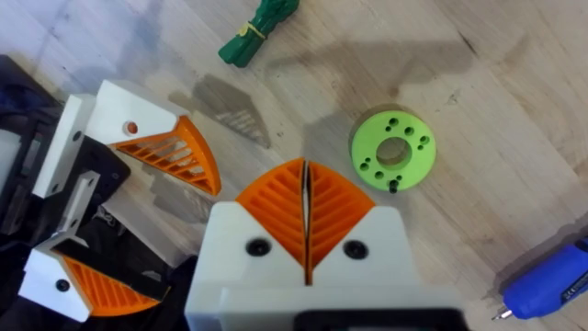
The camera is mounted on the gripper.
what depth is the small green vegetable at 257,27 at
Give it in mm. 340
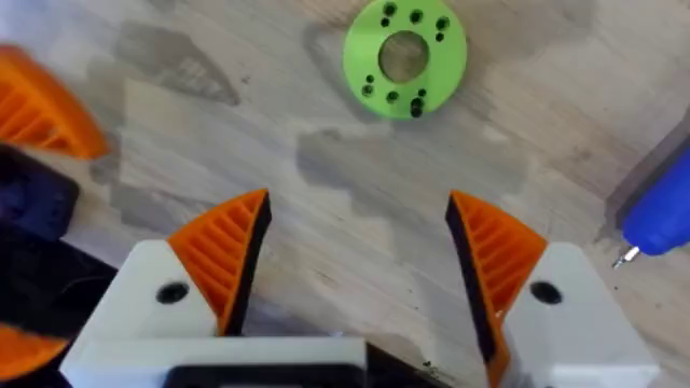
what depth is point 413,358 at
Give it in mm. 414
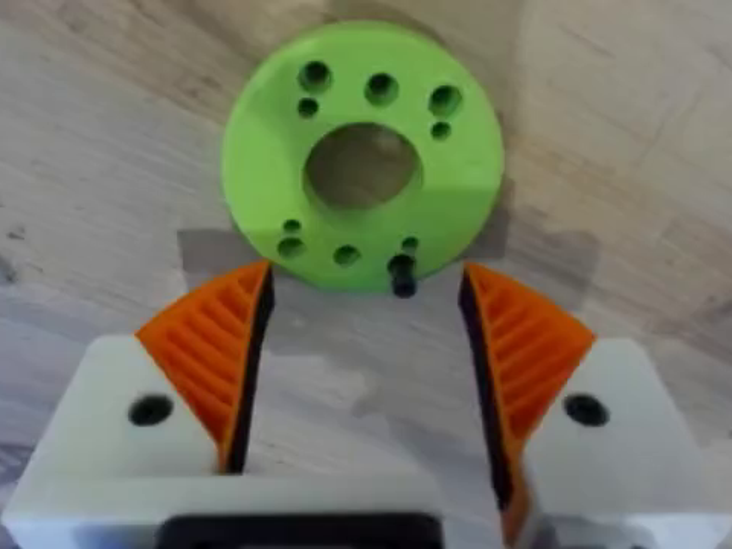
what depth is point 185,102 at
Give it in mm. 179
